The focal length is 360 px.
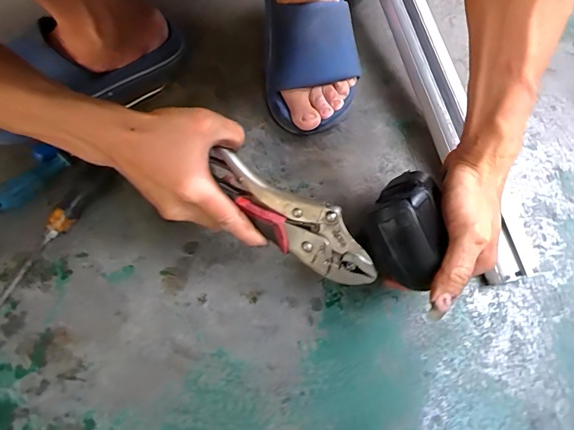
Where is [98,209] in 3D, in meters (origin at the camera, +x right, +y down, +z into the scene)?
(-0.210, -0.006, 0.420)

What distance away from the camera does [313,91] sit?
1.483 ft

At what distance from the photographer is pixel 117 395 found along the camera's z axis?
0.348 metres

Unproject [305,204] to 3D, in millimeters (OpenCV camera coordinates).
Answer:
(16, -9, 308)

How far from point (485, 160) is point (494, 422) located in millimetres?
240

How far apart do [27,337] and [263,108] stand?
0.361 meters

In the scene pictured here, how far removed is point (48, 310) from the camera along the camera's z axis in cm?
38.9

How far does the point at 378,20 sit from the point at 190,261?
445mm

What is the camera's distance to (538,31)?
0.762 feet

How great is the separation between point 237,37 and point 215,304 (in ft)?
1.237

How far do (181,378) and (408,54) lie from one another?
44.5 cm

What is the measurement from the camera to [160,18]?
1.623ft

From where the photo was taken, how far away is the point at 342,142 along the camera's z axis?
462 millimetres

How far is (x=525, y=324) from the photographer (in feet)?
1.155

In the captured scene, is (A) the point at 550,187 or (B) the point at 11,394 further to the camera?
(A) the point at 550,187

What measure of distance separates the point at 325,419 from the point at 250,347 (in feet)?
0.312

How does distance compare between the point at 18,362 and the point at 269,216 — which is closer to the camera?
the point at 269,216

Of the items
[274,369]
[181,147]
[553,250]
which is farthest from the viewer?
[553,250]

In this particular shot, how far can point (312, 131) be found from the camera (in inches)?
17.73

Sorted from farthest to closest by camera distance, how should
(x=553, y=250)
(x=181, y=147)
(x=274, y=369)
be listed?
1. (x=553, y=250)
2. (x=274, y=369)
3. (x=181, y=147)

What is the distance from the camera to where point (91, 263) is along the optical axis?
1.339 feet

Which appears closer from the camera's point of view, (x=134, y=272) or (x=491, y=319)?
(x=491, y=319)

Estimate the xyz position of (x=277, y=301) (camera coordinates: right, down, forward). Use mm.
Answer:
(-9, 90, 374)
